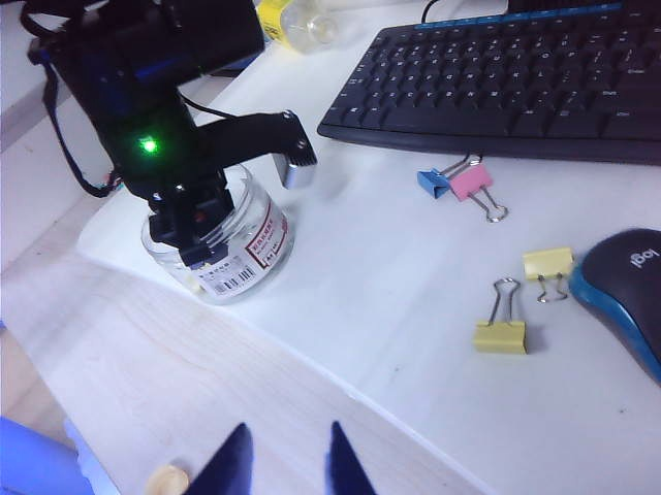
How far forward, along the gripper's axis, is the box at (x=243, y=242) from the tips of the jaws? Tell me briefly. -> About 227mm, forward only.
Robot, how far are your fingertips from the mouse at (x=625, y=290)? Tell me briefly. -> 180mm, roughly.
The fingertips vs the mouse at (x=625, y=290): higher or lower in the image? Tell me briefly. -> The fingertips are lower in the image.
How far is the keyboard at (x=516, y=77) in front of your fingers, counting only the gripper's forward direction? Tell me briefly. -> Approx. 307mm.
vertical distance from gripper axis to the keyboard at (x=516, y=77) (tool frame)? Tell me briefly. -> 5mm up relative to the gripper axis.
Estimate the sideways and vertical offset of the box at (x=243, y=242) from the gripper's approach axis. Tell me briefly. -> You'd move 63mm left and 94mm down.
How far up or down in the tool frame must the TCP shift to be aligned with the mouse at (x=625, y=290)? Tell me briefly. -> Shift 45mm down.
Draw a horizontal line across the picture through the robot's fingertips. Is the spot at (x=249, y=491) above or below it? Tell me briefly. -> In the picture, the spot at (x=249, y=491) is below the robot's fingertips.
